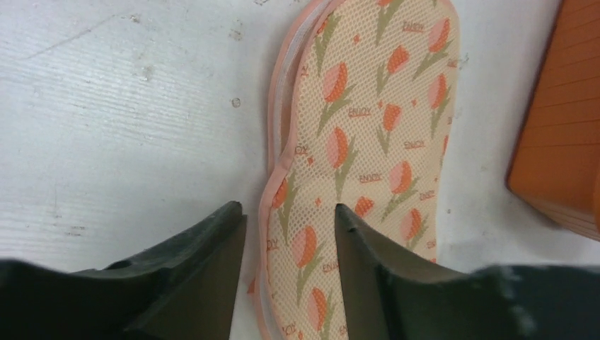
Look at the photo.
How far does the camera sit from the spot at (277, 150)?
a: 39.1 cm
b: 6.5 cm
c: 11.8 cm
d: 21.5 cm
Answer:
d
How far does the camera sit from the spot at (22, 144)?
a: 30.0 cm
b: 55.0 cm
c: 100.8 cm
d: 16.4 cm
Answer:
d
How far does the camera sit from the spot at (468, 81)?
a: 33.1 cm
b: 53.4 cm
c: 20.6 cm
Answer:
a
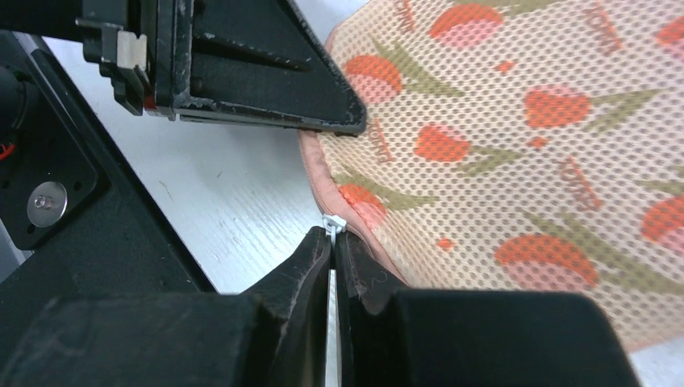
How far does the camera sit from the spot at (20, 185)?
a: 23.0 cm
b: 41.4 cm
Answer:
a
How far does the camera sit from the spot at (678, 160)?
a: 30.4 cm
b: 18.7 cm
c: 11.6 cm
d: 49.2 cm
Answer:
c
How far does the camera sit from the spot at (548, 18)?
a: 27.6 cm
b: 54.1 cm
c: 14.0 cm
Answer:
c
